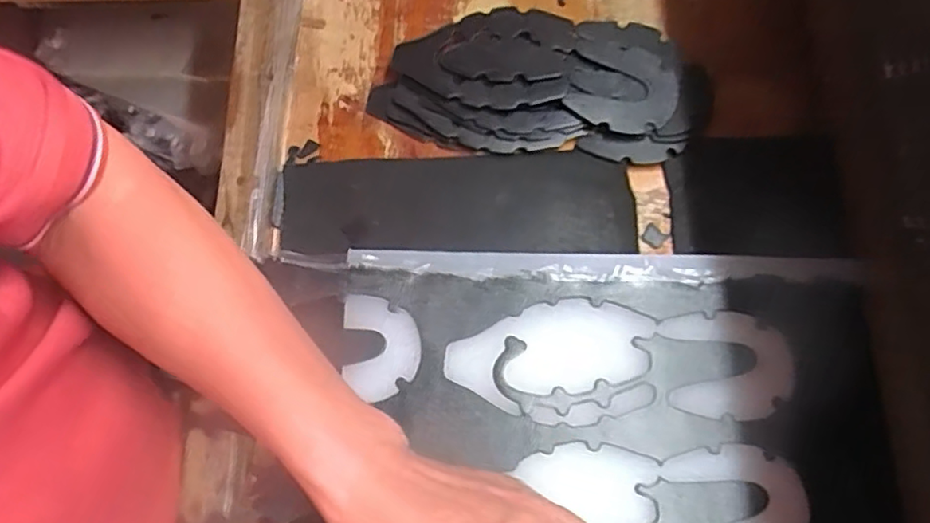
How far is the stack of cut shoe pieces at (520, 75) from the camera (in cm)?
43.4
